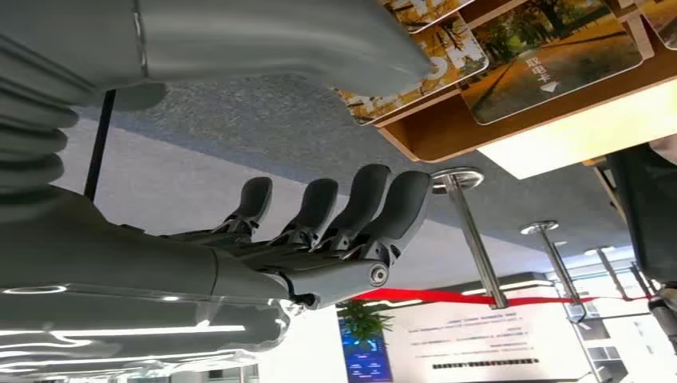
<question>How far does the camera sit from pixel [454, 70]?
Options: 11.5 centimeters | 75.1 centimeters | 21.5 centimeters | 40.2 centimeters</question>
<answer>11.5 centimeters</answer>
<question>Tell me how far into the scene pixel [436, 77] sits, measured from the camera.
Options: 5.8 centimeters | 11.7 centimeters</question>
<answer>11.7 centimeters</answer>
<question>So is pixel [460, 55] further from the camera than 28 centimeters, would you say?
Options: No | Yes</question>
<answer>No</answer>
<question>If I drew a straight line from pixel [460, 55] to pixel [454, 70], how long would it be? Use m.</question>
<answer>0.005 meters</answer>
